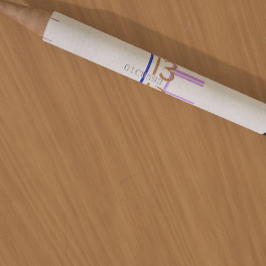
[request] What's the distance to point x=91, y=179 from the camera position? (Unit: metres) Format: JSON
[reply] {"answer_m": 0.225}
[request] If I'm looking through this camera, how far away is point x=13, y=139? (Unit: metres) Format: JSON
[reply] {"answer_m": 0.219}
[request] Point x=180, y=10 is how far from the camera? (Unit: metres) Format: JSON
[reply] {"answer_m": 0.196}
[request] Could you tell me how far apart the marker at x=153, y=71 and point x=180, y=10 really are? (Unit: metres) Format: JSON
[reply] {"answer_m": 0.027}
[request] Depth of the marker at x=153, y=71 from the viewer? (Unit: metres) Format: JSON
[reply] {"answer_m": 0.193}
